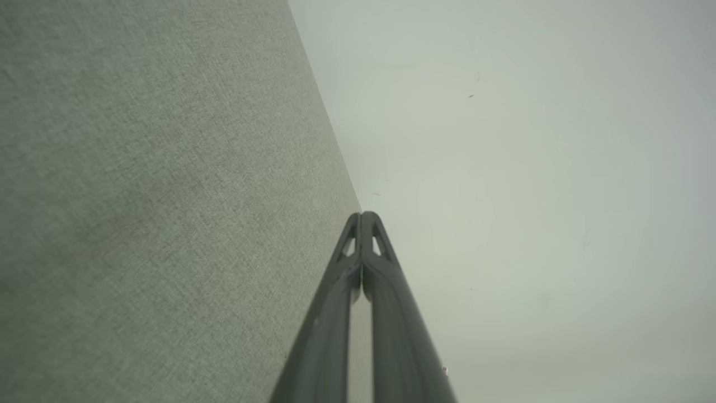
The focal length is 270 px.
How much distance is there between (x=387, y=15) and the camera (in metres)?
0.414

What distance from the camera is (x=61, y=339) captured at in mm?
99

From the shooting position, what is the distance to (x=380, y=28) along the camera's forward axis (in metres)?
0.421

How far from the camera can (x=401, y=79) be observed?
45.0cm

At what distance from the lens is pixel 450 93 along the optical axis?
1.495ft

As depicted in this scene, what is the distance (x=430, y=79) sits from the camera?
0.446 meters
